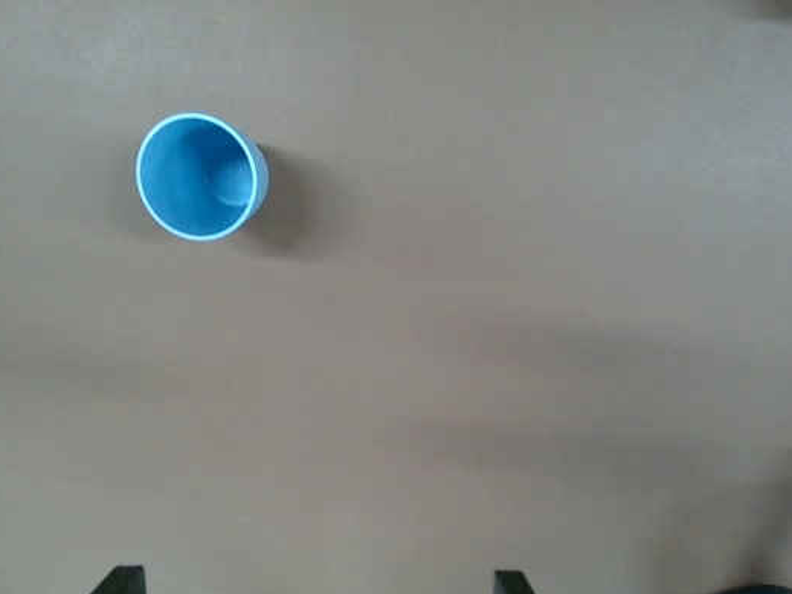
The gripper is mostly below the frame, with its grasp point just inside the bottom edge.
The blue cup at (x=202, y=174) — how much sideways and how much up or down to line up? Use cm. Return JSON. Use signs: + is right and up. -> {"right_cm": -11.5, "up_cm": 17.7}
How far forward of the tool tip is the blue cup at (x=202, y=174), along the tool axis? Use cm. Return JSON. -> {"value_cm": 32.8}
